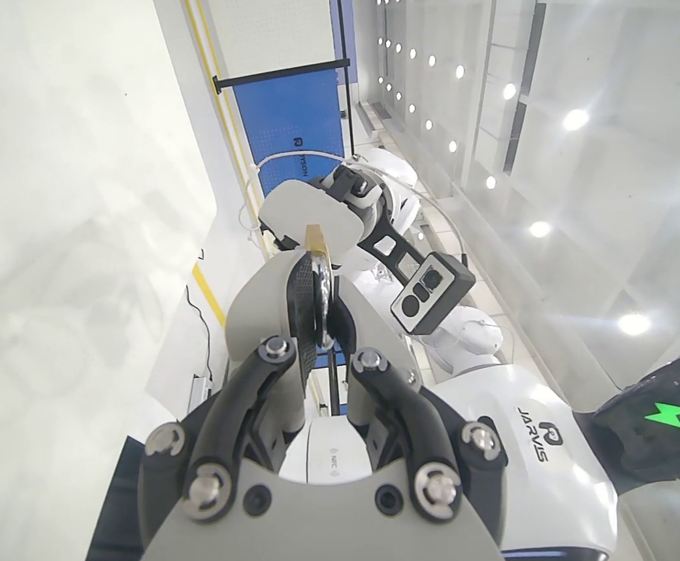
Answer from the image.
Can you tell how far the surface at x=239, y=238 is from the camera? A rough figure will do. 3.0 metres
